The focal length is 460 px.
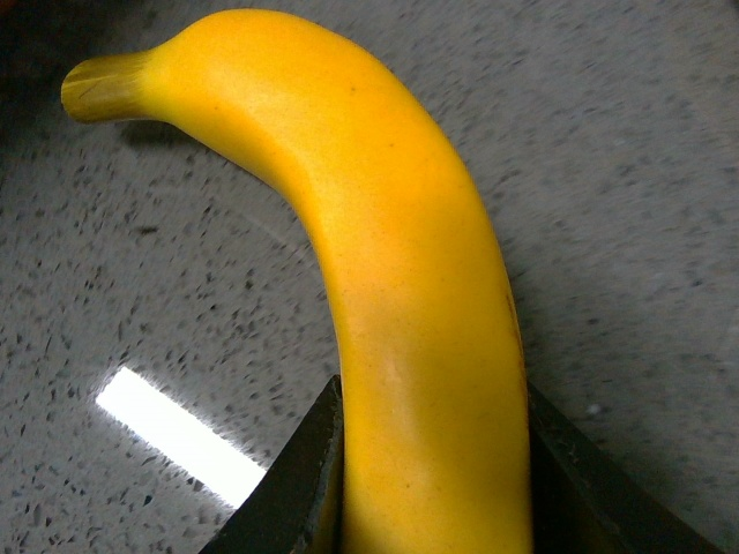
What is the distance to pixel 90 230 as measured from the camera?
128mm

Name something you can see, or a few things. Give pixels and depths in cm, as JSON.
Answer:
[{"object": "yellow banana", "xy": [393, 290], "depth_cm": 7.5}]

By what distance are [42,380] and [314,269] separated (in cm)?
7.5

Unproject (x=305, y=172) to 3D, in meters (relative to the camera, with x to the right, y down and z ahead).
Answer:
(-0.012, -0.020, 0.083)

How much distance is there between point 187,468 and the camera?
4.39 inches

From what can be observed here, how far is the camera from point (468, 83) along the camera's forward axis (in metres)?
0.15

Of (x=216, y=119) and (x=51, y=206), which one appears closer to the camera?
(x=216, y=119)

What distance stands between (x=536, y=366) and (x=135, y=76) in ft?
0.41

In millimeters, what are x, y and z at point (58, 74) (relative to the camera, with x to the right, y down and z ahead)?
(-98, -65, 143)

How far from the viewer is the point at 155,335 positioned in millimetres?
120

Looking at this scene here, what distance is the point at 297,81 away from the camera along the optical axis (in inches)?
3.34

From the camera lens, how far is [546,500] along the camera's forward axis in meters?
0.07

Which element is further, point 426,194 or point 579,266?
point 579,266

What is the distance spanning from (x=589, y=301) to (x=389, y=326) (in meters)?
0.08

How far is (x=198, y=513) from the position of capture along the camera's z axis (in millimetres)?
109

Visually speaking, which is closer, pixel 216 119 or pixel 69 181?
pixel 216 119

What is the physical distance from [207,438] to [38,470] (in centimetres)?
4.1

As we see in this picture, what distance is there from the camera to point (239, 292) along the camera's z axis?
12.4cm
